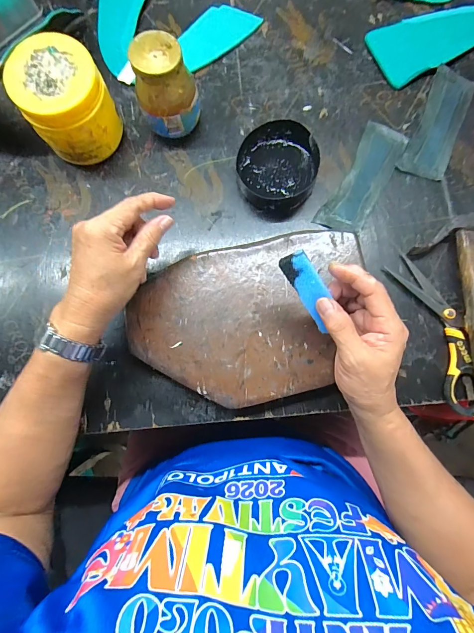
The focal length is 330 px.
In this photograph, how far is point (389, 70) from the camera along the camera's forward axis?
16.58 inches

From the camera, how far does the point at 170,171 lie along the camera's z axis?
1.346 ft

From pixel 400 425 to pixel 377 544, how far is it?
11.0 cm

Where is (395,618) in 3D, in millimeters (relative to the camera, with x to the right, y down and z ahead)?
(86, 164, 178)

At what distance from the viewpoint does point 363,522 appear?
0.771ft

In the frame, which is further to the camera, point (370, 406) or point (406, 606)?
point (370, 406)

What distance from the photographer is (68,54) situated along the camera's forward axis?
33.4 cm

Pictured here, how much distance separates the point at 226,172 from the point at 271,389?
0.270m

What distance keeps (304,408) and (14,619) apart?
27.6 centimetres

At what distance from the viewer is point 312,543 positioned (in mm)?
218

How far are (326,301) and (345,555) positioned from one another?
0.605ft

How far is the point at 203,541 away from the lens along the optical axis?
21.8 cm

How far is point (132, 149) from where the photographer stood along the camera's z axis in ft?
1.367

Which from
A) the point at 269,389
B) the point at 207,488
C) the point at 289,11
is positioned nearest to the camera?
the point at 207,488

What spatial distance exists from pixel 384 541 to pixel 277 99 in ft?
1.577

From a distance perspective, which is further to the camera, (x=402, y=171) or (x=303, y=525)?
(x=402, y=171)

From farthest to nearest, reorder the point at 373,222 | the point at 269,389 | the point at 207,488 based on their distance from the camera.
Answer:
the point at 373,222, the point at 269,389, the point at 207,488

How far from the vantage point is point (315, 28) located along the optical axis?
43.8 cm

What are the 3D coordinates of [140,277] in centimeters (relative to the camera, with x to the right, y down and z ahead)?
(-9.1, -3.7, 30.8)

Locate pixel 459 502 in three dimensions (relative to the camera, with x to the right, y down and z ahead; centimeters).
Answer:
(20.0, 16.7, 29.4)

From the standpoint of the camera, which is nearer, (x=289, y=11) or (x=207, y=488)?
(x=207, y=488)

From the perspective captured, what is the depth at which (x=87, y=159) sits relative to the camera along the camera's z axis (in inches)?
15.54

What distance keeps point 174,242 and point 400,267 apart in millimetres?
268
